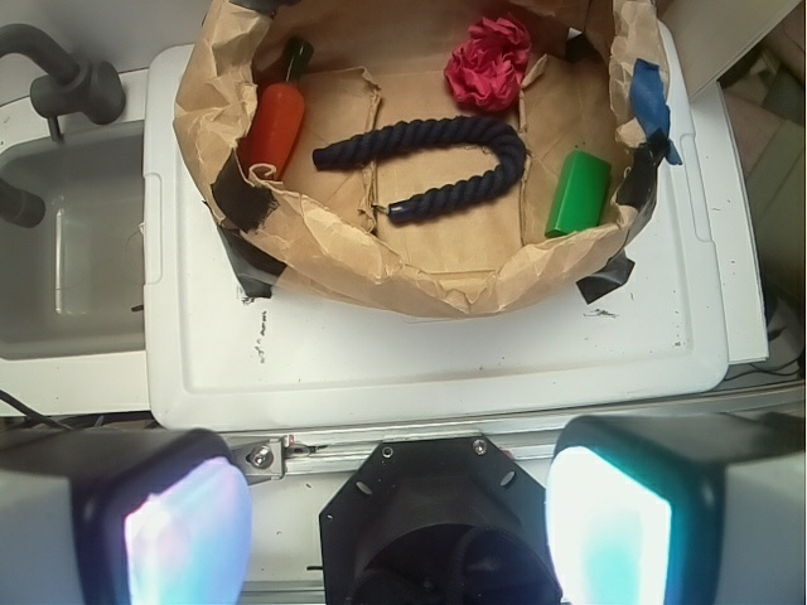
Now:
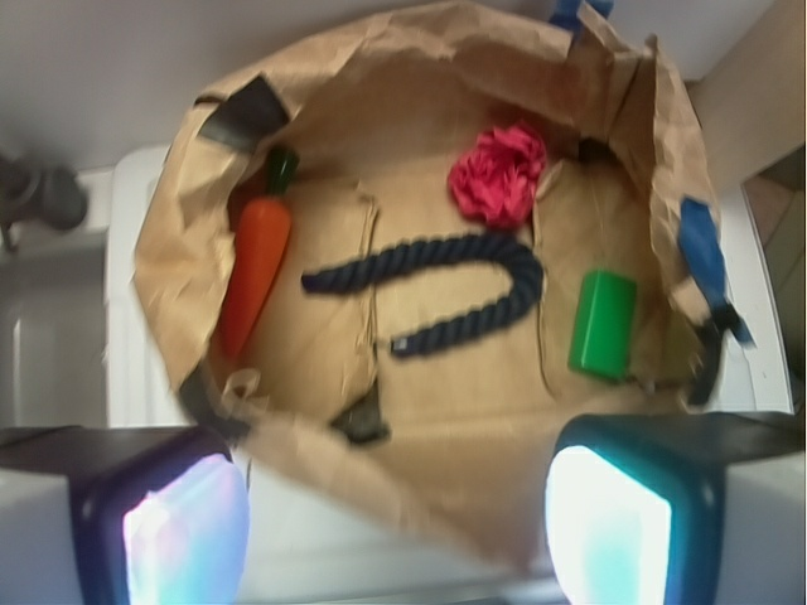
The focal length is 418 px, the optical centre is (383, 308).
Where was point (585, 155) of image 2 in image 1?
[572, 56]
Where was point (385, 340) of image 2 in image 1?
[384, 207]
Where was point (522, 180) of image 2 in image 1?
[507, 64]
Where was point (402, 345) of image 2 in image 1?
[398, 208]
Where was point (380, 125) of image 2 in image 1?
[385, 22]
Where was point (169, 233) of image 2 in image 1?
[205, 77]
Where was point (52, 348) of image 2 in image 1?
[91, 233]
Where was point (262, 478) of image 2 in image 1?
[275, 324]
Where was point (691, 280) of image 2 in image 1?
[634, 120]
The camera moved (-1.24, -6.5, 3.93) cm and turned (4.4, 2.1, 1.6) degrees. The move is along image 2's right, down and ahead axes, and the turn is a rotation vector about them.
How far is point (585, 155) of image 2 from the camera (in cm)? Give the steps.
Match in image 1: (572, 56)
Lens distortion: too large to triangulate
Depth ≈ 26.6 cm
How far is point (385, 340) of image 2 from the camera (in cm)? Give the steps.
Match in image 1: (384, 207)
Lens distortion: small
Without the rotation = (384, 207) rotated by (-4.4, -2.1, -1.6) degrees = (366, 241)
Disparity in y = 241 − 340 = -99 px
Pixels from centre = 241 − 308 = -67 px
Depth = (focal length × move down − pixels from centre × move ahead) / disparity = (418 × (-6.5) − (-67) × 3.93) / (-99) = (-2717 − (-263.31)) / (-99) = -2453.69 / (-99) = 24.8 cm
